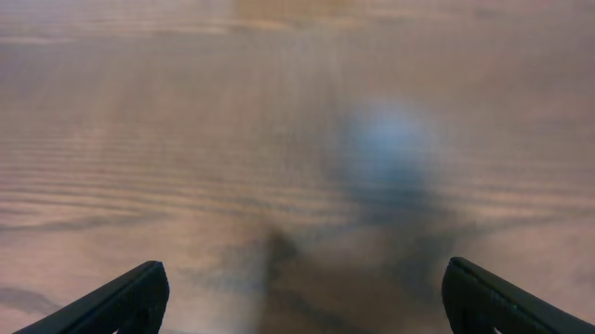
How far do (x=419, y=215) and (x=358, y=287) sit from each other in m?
0.058

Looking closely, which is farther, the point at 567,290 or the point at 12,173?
the point at 12,173

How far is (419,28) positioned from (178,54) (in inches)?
8.51

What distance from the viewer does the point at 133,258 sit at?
0.626 feet

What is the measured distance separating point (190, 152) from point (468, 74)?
22.1 centimetres

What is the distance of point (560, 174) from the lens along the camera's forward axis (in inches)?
7.46

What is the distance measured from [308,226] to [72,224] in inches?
6.42

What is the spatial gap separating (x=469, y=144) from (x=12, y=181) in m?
0.336

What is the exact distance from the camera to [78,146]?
0.776ft

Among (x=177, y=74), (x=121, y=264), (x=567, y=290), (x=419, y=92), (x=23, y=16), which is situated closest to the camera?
(x=567, y=290)

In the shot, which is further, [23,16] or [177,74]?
[23,16]

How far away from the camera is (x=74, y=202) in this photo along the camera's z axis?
21.4 cm

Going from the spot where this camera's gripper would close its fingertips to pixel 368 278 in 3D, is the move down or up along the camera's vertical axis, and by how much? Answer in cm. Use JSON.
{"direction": "down", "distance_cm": 3.0}

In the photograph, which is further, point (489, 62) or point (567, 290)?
point (489, 62)

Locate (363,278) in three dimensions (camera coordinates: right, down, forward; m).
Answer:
(0.036, 0.064, 0.173)

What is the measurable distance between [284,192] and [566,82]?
224 millimetres

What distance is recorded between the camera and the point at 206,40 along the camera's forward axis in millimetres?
280

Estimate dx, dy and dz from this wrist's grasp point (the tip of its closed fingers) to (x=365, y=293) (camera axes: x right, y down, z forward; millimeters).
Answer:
(38, 37, 74)

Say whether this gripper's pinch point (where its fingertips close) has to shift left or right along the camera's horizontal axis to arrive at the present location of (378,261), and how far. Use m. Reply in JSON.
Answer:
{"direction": "right", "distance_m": 0.047}

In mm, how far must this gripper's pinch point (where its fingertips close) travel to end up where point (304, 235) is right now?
93

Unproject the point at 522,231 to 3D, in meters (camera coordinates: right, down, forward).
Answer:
(0.132, 0.038, 0.176)

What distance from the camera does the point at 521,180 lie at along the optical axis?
0.190 meters

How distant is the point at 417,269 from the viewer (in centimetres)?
17.2

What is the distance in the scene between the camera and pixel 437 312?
0.530ft

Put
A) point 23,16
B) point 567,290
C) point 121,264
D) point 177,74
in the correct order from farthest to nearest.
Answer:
point 23,16
point 177,74
point 121,264
point 567,290

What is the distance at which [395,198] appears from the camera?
19.3 centimetres

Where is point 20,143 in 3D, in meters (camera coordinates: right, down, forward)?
(-0.227, -0.020, 0.243)
